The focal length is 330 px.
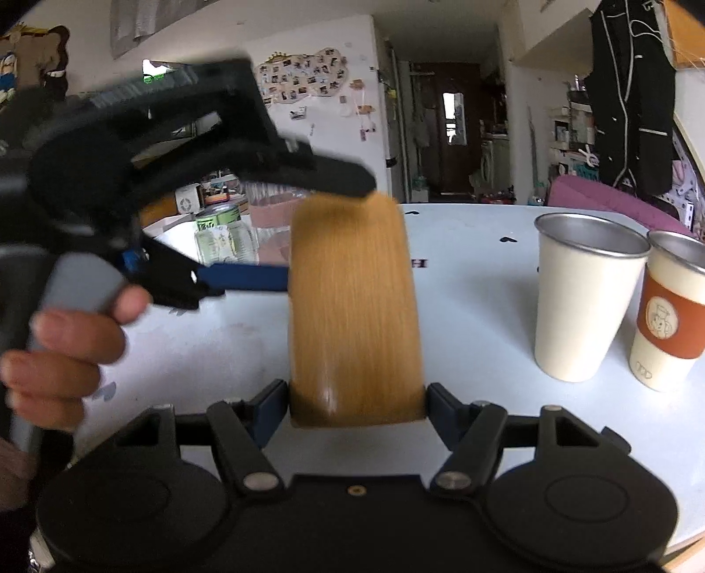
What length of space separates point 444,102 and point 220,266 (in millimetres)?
4632

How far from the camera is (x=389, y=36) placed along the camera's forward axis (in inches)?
93.64

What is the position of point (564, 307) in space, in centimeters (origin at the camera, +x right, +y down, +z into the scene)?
(12.5, 0.1, 17.2)

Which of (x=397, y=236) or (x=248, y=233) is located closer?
(x=397, y=236)

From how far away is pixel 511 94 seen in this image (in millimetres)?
1891

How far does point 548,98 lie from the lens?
5.729ft

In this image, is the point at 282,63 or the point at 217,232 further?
the point at 282,63

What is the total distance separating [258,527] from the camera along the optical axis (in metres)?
0.043

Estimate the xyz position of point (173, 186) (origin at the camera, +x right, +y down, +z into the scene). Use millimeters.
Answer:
(-64, -41, 94)

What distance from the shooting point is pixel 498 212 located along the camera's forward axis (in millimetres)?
588

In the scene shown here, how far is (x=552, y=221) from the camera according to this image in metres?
0.193

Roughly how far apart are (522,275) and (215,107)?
35.5 centimetres

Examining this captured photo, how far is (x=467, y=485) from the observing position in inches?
2.09

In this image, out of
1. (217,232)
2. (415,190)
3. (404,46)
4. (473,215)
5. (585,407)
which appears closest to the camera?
(585,407)

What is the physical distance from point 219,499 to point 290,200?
324 millimetres

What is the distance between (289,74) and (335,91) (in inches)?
17.46

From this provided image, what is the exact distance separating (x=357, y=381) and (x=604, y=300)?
14.9cm

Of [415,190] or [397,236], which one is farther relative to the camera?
[415,190]

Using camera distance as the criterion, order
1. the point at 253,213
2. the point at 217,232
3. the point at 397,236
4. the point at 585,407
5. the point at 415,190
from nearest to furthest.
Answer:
1. the point at 397,236
2. the point at 585,407
3. the point at 253,213
4. the point at 217,232
5. the point at 415,190

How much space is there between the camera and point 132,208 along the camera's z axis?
9.5cm

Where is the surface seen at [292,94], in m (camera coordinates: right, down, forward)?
(-0.551, -1.745, 2.258)

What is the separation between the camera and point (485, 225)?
1.691ft

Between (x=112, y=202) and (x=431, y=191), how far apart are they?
458.4cm
